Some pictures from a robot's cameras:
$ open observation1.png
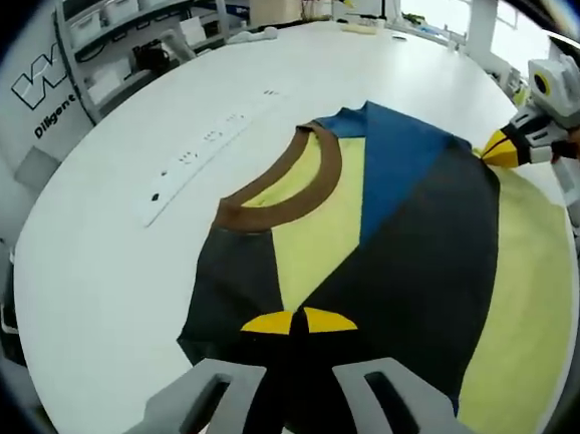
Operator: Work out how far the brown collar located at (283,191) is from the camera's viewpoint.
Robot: around 174 mm
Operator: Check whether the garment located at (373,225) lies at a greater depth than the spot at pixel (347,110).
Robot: no
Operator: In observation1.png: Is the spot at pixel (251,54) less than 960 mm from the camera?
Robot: yes
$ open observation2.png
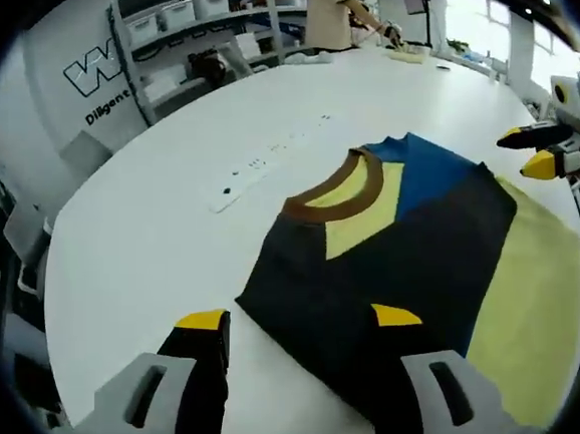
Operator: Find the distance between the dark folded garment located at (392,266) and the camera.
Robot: around 161 mm
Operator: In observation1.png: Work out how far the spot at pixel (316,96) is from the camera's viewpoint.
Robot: around 273 mm
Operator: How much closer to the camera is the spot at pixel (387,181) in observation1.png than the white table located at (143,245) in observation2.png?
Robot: 62 mm
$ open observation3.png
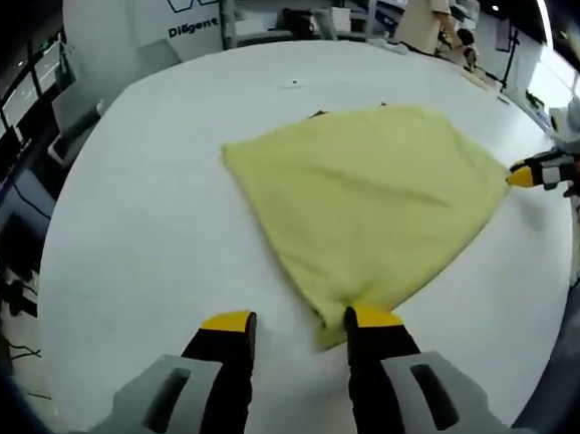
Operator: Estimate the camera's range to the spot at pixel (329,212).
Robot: around 160 mm
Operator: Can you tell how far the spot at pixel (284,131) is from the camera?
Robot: around 229 mm
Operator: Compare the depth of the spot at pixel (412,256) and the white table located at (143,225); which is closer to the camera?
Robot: the spot at pixel (412,256)
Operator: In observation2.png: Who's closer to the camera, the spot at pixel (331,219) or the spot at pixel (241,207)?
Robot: the spot at pixel (331,219)
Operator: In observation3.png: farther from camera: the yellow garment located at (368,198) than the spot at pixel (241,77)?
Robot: no
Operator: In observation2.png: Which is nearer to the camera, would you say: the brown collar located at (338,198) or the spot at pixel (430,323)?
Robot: the spot at pixel (430,323)
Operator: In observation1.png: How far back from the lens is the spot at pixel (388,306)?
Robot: around 114 mm
